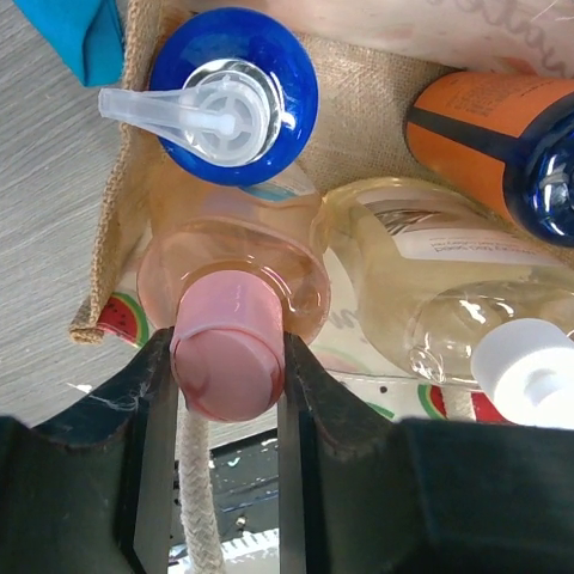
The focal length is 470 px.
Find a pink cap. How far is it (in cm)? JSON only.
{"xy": [227, 349], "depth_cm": 11.1}
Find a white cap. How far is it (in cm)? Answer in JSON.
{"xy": [536, 376], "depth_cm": 13.9}
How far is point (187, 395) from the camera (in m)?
0.093
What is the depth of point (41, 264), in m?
0.327
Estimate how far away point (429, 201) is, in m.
0.243
